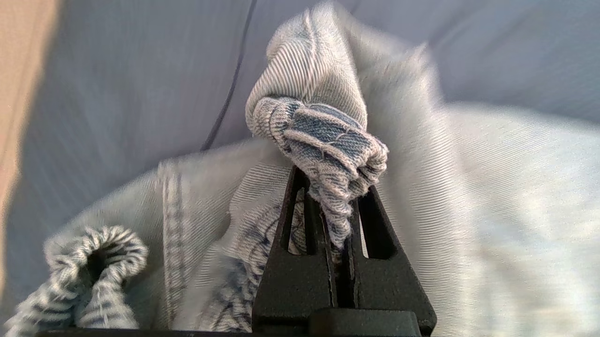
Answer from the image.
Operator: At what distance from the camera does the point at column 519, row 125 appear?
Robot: I'd say 210 mm.
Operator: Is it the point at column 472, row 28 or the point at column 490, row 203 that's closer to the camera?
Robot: The point at column 490, row 203 is nearer.
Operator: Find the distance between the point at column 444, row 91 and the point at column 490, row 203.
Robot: Straight line: 80 mm.
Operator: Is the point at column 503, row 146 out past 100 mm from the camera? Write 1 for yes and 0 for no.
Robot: 1
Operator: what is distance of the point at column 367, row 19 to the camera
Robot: 194 mm, roughly.
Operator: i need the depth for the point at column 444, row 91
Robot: 209 mm from the camera.
